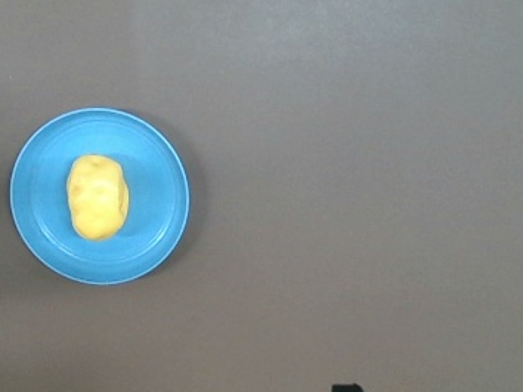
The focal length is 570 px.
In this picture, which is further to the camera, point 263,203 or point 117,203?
point 263,203

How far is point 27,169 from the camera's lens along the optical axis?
1.987 ft

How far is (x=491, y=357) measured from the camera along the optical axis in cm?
71.1

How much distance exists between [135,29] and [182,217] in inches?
8.25

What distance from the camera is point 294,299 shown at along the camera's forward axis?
677mm

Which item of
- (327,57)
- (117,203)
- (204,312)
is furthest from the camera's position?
(204,312)

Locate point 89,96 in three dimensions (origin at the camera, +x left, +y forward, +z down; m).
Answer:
(0.190, 0.612, -0.109)

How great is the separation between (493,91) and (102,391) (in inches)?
22.38

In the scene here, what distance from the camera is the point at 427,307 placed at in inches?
27.23

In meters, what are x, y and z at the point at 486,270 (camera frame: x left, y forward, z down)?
(-0.257, 0.688, 0.085)

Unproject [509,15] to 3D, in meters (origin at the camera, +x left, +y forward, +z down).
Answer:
(-0.262, 0.633, -0.192)

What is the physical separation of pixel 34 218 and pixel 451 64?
0.488 meters

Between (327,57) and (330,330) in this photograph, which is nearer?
(327,57)

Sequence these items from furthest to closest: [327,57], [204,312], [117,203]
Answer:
1. [204,312]
2. [327,57]
3. [117,203]

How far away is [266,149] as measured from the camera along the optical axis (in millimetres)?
640

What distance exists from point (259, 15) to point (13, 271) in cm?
40.3

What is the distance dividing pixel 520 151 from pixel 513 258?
12.3 centimetres

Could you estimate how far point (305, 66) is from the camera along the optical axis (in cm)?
62.6

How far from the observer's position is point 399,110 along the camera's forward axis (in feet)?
2.112

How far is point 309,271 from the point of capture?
0.672m

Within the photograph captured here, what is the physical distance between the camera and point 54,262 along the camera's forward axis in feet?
2.055

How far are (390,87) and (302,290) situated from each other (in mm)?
249
